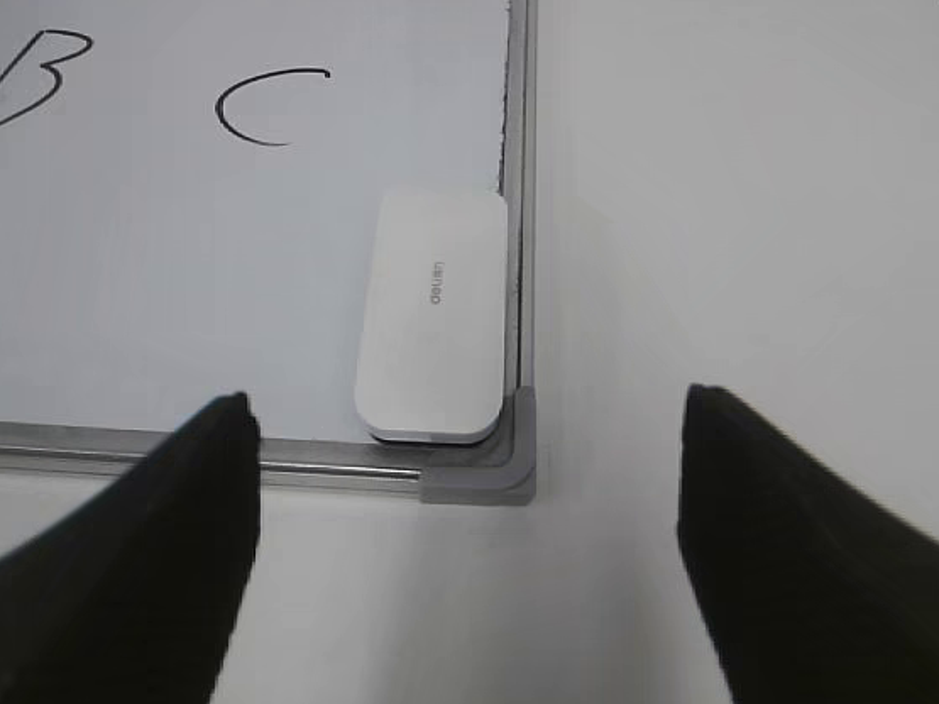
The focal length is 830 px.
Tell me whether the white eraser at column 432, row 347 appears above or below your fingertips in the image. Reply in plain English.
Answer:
In the image, the white eraser at column 432, row 347 is above the fingertips.
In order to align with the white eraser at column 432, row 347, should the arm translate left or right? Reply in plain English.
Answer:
With the gripper as reference, the white eraser at column 432, row 347 sits to the left.
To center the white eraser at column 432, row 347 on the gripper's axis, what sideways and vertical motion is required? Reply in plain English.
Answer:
The in-plane displacement from the gripper axis to the white eraser at column 432, row 347 amounts to 1.1 centimetres left and 9.7 centimetres down.
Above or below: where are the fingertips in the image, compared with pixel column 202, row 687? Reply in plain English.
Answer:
The fingertips appear above pixel column 202, row 687 in the image.
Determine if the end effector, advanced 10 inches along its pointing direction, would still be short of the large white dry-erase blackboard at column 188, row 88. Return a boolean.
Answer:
True
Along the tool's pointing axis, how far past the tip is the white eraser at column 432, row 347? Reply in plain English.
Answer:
Ignoring sideways offset, the white eraser at column 432, row 347 is ahead of the fingertips along the gripper's axis by 20.1 centimetres.
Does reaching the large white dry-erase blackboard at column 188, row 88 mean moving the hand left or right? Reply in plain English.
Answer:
Horizontally, the large white dry-erase blackboard at column 188, row 88 is offset from the gripper to the left.
